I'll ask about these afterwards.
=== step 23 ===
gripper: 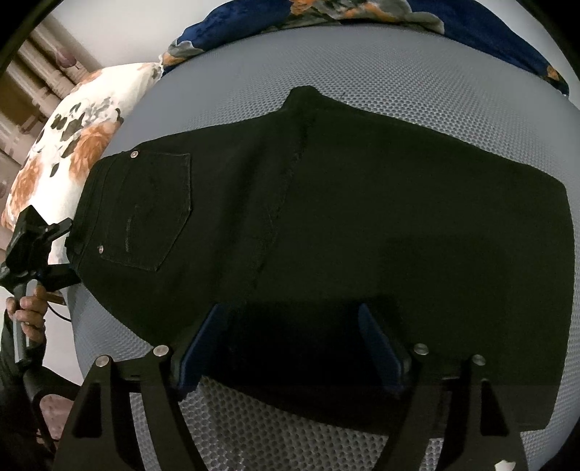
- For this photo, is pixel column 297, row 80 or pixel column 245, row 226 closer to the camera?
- pixel column 245, row 226
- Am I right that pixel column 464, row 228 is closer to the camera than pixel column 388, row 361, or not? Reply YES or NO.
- NO
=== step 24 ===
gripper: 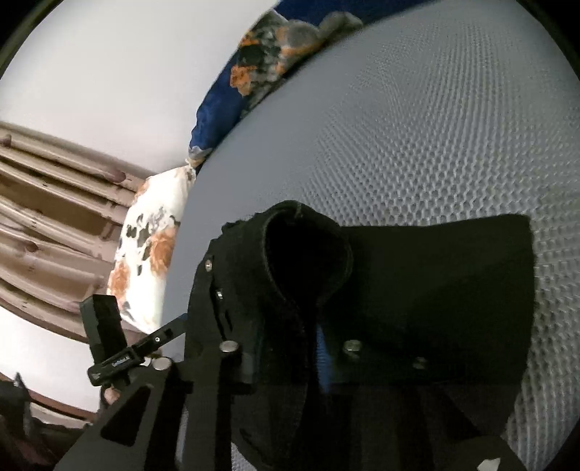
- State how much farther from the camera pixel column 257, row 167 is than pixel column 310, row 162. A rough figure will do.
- 10 centimeters
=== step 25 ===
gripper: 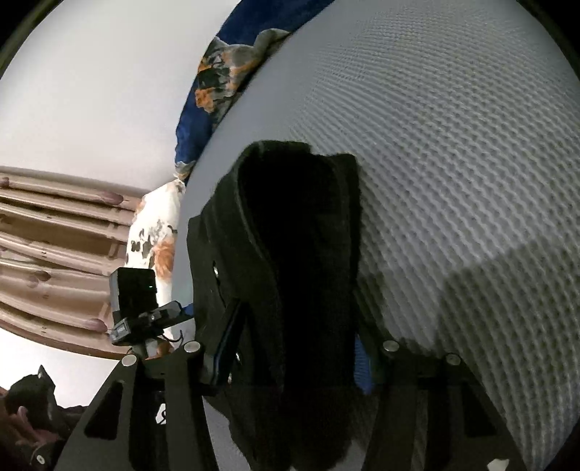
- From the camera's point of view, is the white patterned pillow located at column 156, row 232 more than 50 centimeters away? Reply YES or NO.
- YES
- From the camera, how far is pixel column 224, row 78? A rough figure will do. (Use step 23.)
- 26 centimeters
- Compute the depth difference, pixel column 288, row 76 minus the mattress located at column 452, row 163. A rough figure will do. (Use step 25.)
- 15 centimeters
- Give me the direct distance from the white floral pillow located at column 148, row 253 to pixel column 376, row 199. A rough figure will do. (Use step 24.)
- 74 centimeters
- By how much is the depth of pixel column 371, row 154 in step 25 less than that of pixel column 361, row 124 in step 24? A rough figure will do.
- 5 centimeters
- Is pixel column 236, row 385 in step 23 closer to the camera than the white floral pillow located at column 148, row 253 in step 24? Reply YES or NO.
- YES
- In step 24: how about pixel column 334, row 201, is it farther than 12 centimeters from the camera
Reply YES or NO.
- YES
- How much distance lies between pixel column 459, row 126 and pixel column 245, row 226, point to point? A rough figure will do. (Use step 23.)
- 20 centimeters
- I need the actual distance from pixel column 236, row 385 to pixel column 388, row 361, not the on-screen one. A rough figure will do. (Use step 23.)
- 10 centimeters
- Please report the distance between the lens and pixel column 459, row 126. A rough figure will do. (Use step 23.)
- 13 centimeters
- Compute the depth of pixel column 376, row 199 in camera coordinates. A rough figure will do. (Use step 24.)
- 13 centimeters
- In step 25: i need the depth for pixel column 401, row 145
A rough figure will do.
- 10 centimeters
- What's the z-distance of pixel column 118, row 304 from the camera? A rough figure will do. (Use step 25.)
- 24 centimeters
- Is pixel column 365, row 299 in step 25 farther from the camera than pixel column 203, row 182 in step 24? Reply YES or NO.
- NO
